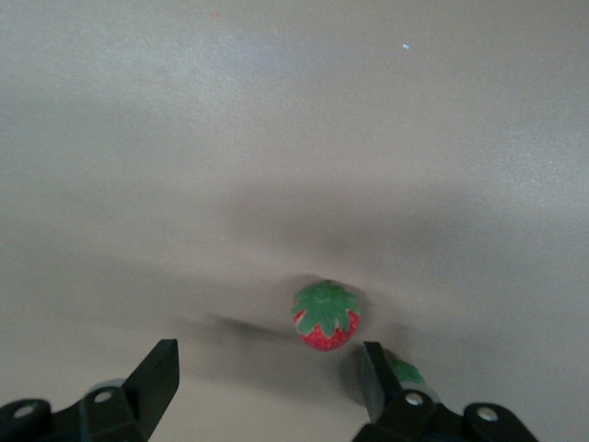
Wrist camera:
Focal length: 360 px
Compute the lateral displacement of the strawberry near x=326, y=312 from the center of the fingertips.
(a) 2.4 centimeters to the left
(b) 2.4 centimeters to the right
b
